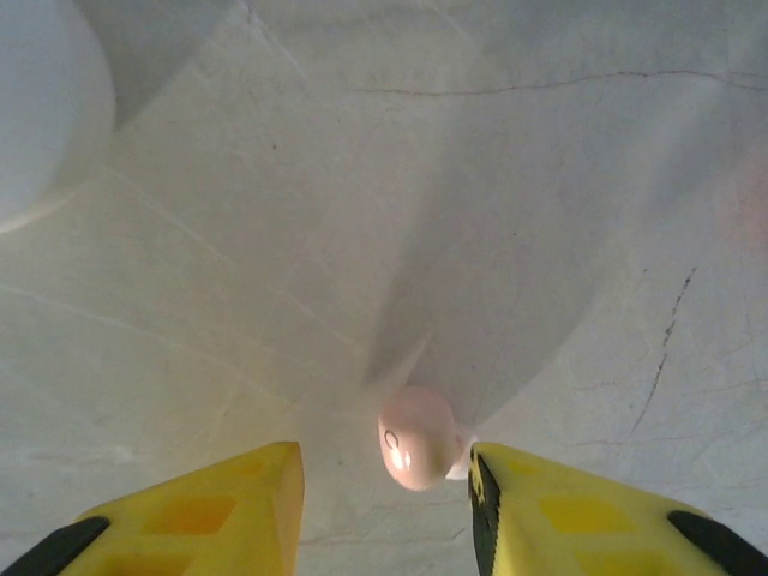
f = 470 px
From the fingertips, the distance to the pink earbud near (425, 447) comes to 0.9 cm.
